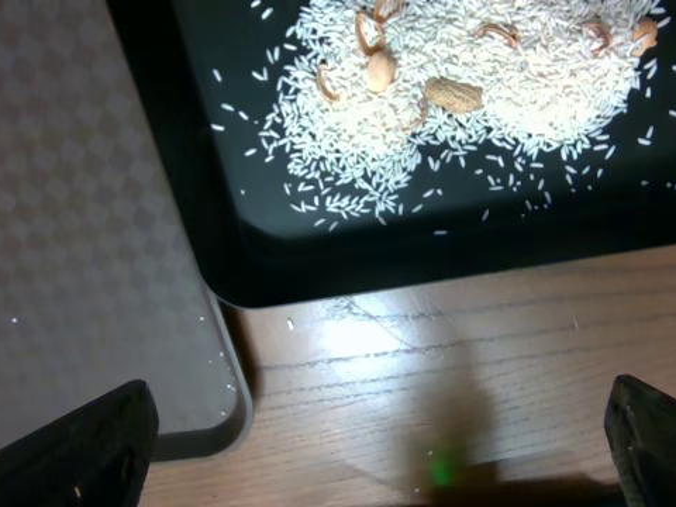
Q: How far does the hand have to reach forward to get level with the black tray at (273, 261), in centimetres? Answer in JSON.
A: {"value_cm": 16.3}
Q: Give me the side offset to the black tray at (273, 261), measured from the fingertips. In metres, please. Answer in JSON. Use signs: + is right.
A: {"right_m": -0.057}
